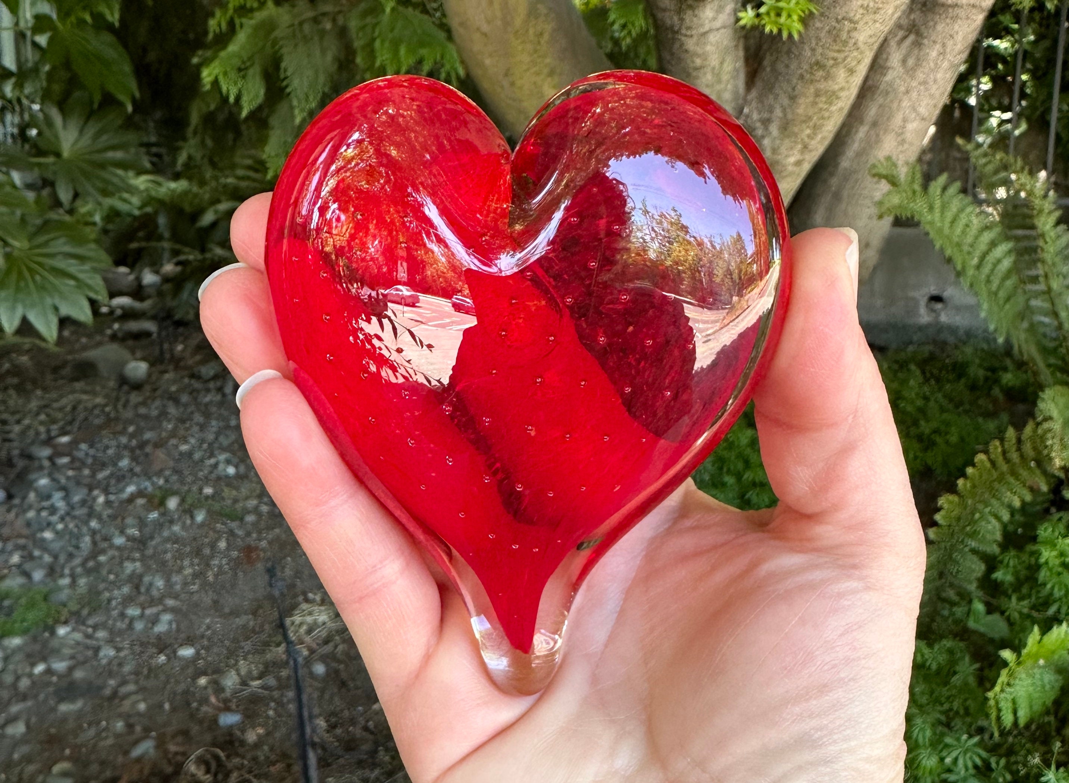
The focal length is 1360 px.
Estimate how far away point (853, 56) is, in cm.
35.0
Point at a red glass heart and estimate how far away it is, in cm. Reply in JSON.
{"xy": [524, 320], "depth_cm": 24.9}
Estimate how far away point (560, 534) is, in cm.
26.3
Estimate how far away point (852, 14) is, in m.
0.342
